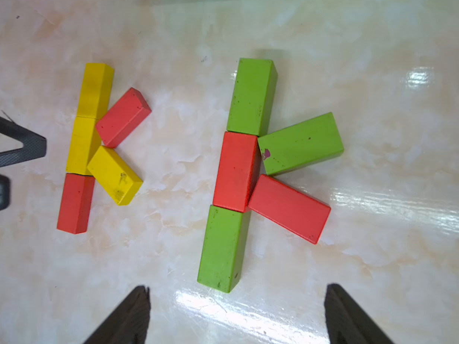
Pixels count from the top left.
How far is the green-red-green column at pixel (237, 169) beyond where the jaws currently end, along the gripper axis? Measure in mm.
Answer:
That'd be 116 millimeters.
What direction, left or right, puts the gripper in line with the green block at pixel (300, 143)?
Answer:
From what I can see, right.
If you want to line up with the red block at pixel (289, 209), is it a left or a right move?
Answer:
From what I can see, right.
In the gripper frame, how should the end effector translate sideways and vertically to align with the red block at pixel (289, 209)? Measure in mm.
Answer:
Aligning the claw with the red block at pixel (289, 209) in the gripper's own frame takes 41 millimeters to the right and 30 millimeters down.
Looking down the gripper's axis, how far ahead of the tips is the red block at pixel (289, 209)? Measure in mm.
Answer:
The red block at pixel (289, 209) is 92 millimeters ahead.
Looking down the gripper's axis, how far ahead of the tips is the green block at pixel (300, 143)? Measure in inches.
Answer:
The green block at pixel (300, 143): 4.4 inches.
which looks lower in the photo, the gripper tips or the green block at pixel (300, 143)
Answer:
The gripper tips are lower in the photo.
